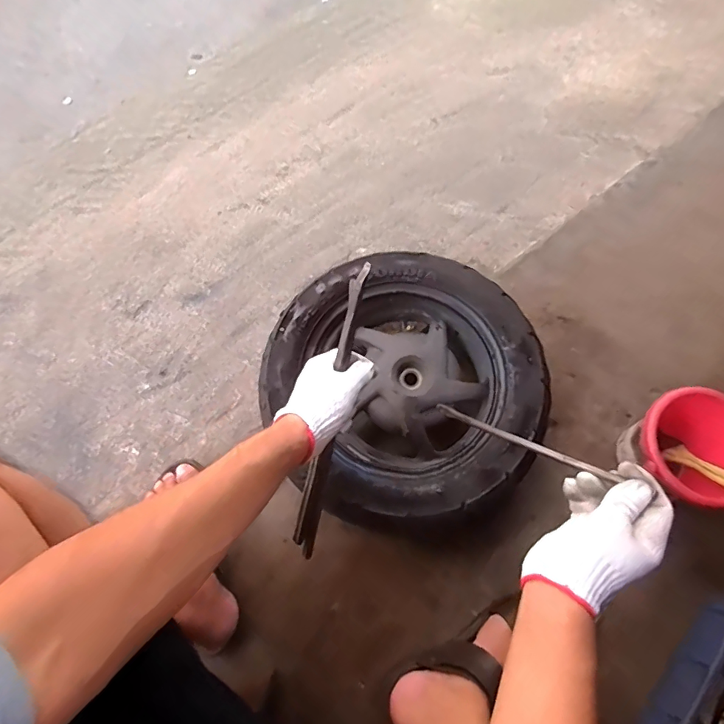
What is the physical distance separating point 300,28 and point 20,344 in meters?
1.177

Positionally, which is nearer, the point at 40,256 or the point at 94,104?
the point at 40,256

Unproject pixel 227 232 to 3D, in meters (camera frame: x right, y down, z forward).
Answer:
(-0.278, -0.267, 0.969)

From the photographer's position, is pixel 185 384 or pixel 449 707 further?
pixel 185 384

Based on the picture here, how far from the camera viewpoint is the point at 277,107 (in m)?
1.149

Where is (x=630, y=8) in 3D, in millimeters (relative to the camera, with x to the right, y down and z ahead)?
(711, -938, 1245)

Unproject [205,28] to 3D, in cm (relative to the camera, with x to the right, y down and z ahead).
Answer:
(-48.7, -103.7, 145.8)

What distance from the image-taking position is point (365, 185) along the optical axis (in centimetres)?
97.9

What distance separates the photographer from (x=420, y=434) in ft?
2.122

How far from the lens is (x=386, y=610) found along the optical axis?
0.683m

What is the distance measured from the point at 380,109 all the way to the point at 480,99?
0.761ft

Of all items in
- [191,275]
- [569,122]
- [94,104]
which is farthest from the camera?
[94,104]

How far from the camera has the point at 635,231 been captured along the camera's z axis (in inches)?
34.84

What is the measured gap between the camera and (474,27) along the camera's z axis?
4.104ft

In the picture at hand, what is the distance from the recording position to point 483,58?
1166mm

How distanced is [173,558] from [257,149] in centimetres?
97.1

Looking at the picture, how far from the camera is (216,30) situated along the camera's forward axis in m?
1.448

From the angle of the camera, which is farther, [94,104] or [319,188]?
[94,104]

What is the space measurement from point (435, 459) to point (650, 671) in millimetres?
436

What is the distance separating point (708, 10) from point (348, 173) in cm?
107.0

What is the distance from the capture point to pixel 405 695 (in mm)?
590

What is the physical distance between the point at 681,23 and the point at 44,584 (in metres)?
1.668

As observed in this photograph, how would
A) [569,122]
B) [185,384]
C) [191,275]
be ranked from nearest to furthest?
[185,384], [191,275], [569,122]
